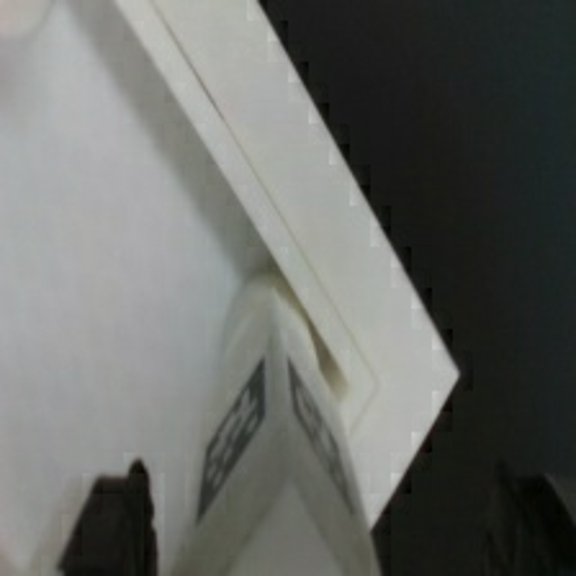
The surface at (333, 276) is how far from the surface at (392, 155)? Use cm. Answer: 4.4 cm
What depth does the camera see the surface at (24, 165) at? Use cm. Answer: 13.9 cm
Between the surface at (333, 276) and the surface at (37, 446), which is nearer the lens? Answer: the surface at (333, 276)
What depth would a depth sensor at the camera report for the surface at (381, 520)? Use cm. Answer: 17.5 cm
